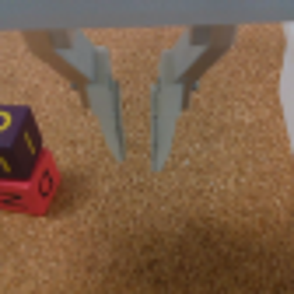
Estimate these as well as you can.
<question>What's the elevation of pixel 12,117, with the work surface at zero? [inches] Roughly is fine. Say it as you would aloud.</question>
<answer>three inches</answer>
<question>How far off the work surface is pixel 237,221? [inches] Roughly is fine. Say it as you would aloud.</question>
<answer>zero inches</answer>
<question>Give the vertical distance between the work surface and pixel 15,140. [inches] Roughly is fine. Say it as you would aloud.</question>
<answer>three inches</answer>
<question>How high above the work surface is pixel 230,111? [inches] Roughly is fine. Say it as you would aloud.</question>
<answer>zero inches</answer>
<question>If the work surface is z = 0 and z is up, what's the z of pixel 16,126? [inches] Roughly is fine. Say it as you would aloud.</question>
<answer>three inches</answer>
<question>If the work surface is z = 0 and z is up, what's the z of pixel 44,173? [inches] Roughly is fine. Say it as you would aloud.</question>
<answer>one inch</answer>
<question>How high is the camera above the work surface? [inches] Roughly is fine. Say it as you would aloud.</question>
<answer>nine inches</answer>
